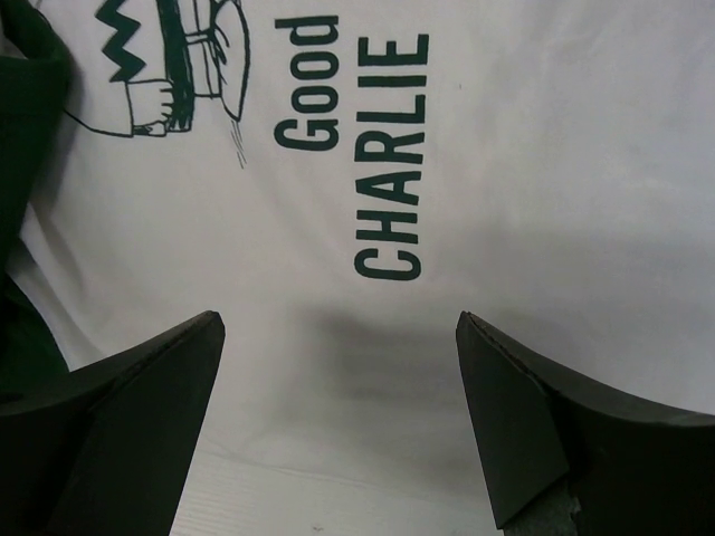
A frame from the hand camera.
lateral gap from the fingertips to the white tee located at (336, 173): Left: 0.4 cm
the white tee located at (336, 173) along-axis offset from the gripper tips: 7.9 cm
